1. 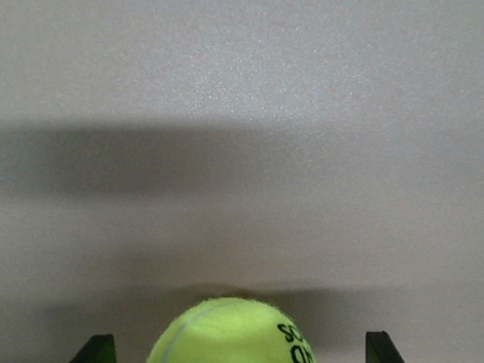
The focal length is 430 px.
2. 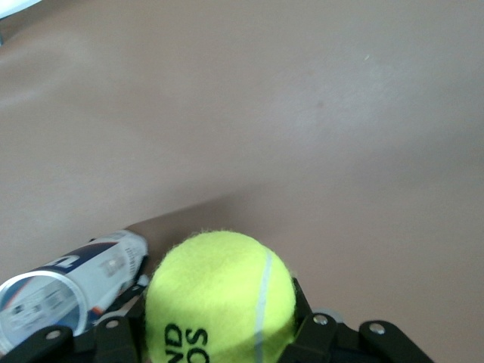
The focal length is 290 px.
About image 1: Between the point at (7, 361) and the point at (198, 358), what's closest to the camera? the point at (198, 358)
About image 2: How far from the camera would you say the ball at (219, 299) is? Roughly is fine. 0.11 meters
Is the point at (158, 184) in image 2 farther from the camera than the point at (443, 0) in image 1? yes
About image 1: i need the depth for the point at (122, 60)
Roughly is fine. 0.17 meters
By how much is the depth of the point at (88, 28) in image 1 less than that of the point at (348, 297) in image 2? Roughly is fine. 0.28 meters
